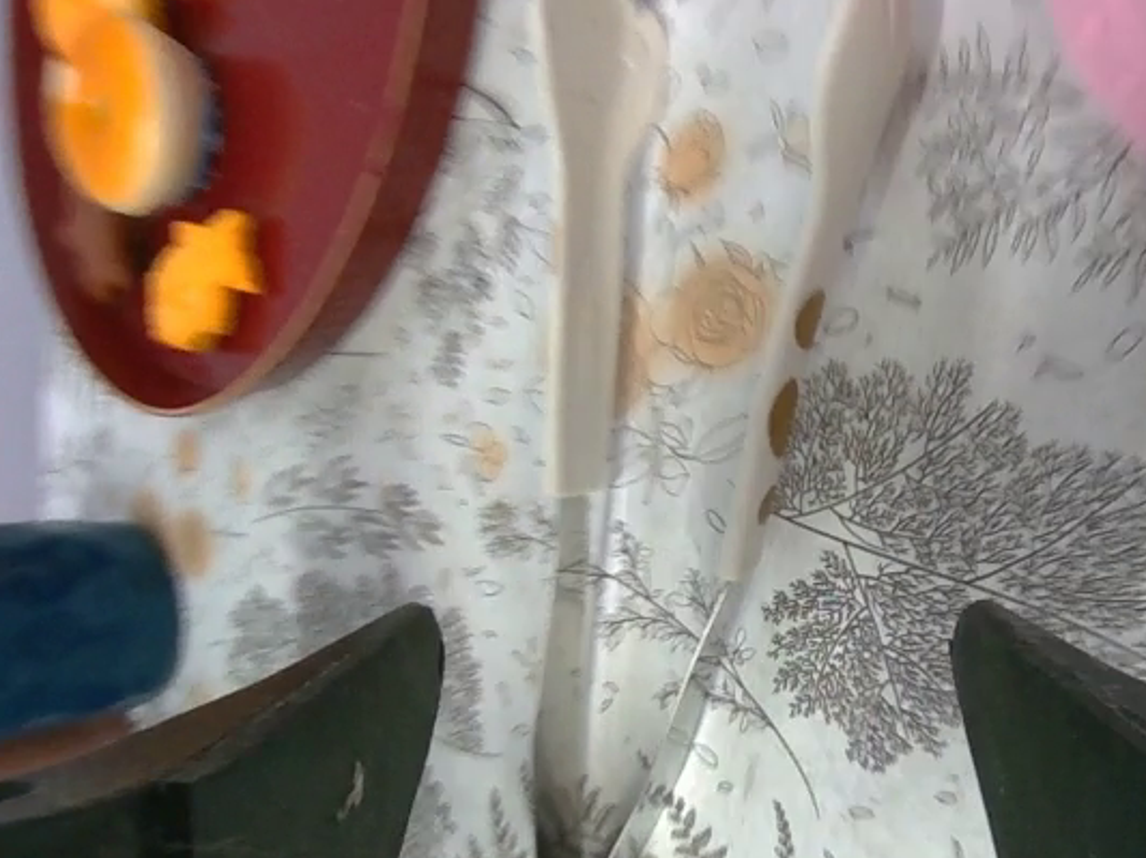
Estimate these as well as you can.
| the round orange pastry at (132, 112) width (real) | 0.061m |
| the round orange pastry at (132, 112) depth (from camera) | 0.327m |
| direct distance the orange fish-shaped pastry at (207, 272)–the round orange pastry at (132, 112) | 0.060m |
